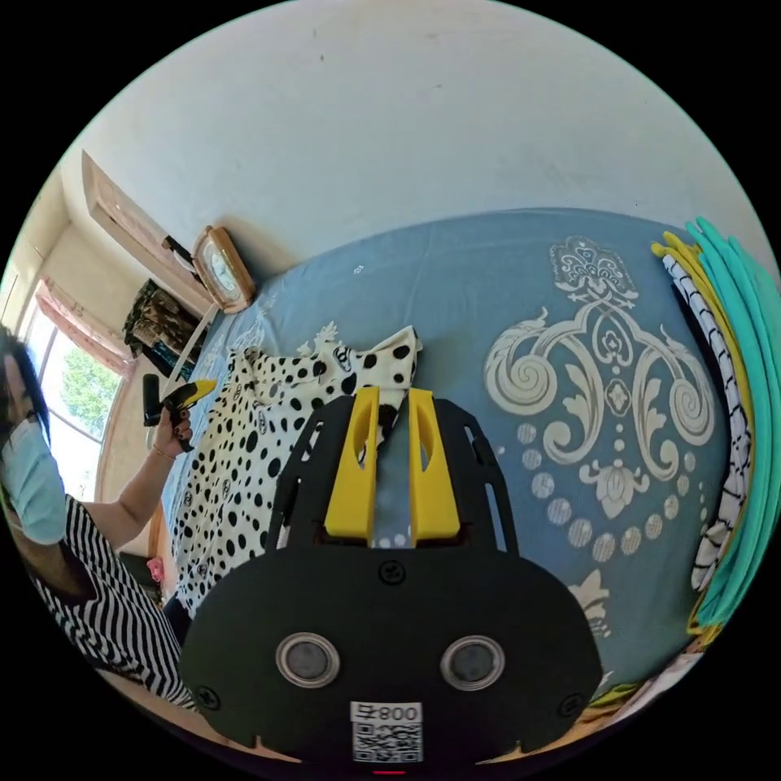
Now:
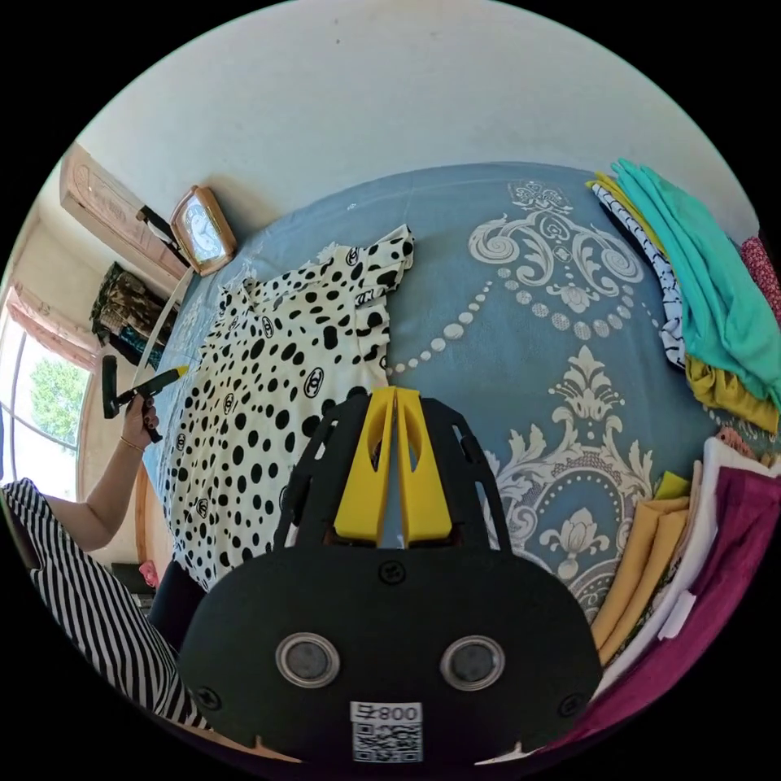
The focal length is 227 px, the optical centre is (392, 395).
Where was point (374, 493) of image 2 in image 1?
moved
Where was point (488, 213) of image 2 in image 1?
[520, 305]
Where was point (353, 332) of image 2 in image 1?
hidden
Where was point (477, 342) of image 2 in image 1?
hidden
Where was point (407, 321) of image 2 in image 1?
[387, 486]
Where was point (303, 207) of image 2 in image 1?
[317, 255]
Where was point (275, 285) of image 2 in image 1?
[272, 368]
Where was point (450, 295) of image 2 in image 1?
hidden
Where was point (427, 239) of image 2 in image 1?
[435, 343]
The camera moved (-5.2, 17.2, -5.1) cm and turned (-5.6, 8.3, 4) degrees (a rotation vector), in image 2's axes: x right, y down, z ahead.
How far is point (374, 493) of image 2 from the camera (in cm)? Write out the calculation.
Match in image 1: it moved, so can't triangulate
Depth ≈ 6.8 cm
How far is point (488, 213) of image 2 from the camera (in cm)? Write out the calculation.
Match in image 1: (520, 305)
Lens distortion: too large to triangulate
Depth ≈ 29.9 cm
